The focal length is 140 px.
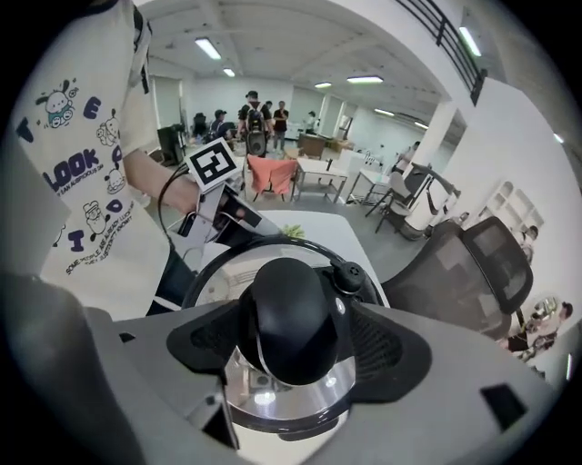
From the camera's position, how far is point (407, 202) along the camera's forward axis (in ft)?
5.79

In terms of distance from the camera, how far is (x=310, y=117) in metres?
4.72

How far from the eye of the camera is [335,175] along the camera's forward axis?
1.86 metres

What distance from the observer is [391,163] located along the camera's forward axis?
497.9 cm

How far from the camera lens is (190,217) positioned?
17.5 cm

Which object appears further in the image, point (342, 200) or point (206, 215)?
point (342, 200)

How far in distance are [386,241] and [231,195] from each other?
2186mm

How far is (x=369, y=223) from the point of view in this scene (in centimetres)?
202.2

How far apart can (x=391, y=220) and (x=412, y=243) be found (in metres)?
0.55

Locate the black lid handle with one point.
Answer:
[287, 317]

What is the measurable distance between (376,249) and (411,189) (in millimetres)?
1133

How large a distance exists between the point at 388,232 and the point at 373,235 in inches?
15.70

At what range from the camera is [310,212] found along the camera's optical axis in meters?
0.60

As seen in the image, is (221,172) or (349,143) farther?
(349,143)

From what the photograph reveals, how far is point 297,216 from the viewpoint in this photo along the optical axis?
22.44 inches

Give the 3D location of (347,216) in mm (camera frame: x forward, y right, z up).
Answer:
(2053, 808, 270)

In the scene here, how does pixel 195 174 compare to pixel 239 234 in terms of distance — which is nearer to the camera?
pixel 195 174

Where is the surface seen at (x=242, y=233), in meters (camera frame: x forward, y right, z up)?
(0.216, -0.087, 0.000)
